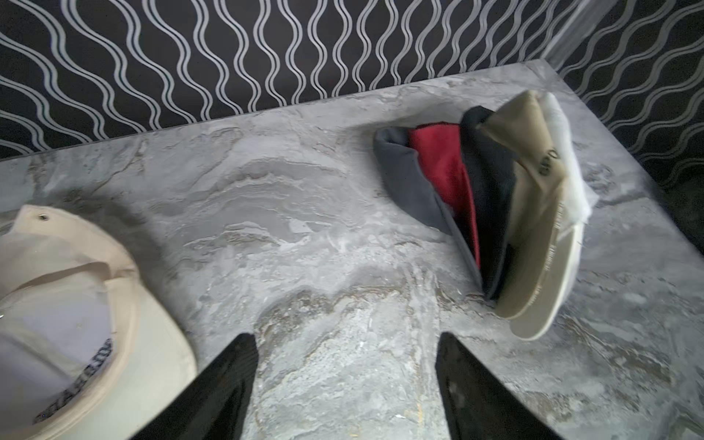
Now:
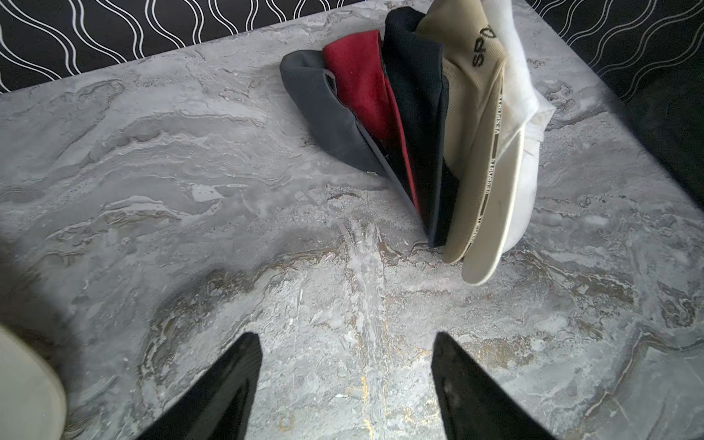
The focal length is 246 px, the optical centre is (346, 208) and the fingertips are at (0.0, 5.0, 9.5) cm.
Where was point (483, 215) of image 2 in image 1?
[542, 286]
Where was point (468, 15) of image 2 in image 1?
[536, 136]
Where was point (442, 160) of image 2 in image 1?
[507, 236]
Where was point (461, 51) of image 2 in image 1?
[529, 159]
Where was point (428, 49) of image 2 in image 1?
[502, 153]
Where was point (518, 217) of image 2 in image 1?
[567, 289]
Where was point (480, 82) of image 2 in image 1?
[544, 186]
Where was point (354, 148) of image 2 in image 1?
[426, 209]
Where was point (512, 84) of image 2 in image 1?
[571, 193]
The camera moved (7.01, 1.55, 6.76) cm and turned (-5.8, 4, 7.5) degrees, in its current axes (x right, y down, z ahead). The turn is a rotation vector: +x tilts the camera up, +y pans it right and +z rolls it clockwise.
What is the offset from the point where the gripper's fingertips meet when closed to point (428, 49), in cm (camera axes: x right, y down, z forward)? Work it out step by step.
Same point in image 1: (502, 153)
Lens distortion: small, but non-square pixels can throw off triangulation
Depth by eye ≈ 18.8 cm
Right of the camera ≈ 6.3 cm
Down from the camera ≈ -11.3 cm
From the fingertips = (right, down, depth) - fingertips = (6.3, -11.3, 18.8) - (0.0, 5.0, 9.5) = (6.3, -16.3, 9.3) cm
Would the fingertips close on that exact spot? no
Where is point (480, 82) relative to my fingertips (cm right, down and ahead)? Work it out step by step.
Same point in image 1: (544, 186)
Lens distortion: small, but non-square pixels can throw off triangulation
Depth by eye ≈ 16.7 cm
Right of the camera ≈ 9.1 cm
Down from the camera ≈ -8.0 cm
From the fingertips = (right, down, depth) - fingertips = (9.1, -8.0, 16.7) - (0.0, 5.0, 9.5) = (9.1, -13.0, 7.2) cm
Would the fingertips close on that exact spot? no
